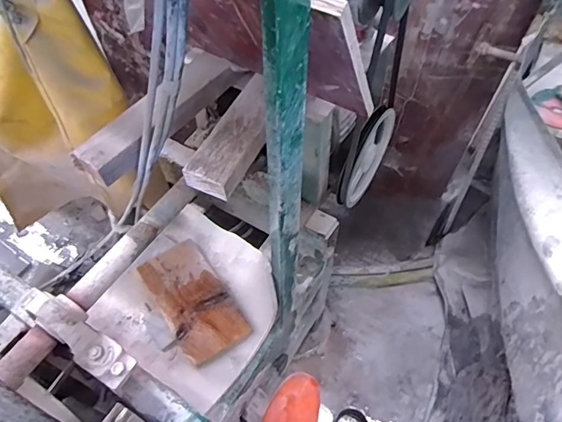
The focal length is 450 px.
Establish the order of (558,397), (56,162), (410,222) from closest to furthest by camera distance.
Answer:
(558,397), (56,162), (410,222)

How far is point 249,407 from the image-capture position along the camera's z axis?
0.849 m

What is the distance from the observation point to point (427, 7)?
915 mm

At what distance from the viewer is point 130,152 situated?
63.0 cm

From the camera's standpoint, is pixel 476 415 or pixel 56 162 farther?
pixel 476 415

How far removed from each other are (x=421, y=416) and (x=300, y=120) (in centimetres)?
92.4

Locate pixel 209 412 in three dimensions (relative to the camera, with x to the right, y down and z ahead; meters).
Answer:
(-0.119, 0.337, 0.747)

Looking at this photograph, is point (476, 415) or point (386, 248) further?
point (386, 248)

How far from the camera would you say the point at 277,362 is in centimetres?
99.1

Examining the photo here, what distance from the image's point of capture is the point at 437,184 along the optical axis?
4.510 feet

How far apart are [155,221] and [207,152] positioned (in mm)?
163

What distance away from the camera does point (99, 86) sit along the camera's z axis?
2.076ft

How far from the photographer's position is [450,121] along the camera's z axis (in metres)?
1.180

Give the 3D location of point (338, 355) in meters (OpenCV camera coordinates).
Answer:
(0.152, 0.385, 1.188)

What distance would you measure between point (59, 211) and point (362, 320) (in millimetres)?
950

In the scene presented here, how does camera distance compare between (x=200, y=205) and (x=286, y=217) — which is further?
(x=200, y=205)

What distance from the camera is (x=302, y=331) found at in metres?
1.054

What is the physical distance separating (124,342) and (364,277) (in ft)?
2.364

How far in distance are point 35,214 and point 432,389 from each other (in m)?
1.064

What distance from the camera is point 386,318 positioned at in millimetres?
1243

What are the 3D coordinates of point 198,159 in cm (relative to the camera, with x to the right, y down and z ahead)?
(-11.4, -7.0, 61.4)

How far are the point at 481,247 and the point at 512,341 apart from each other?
408 mm

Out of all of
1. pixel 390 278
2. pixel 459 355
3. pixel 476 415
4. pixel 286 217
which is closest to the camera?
pixel 286 217
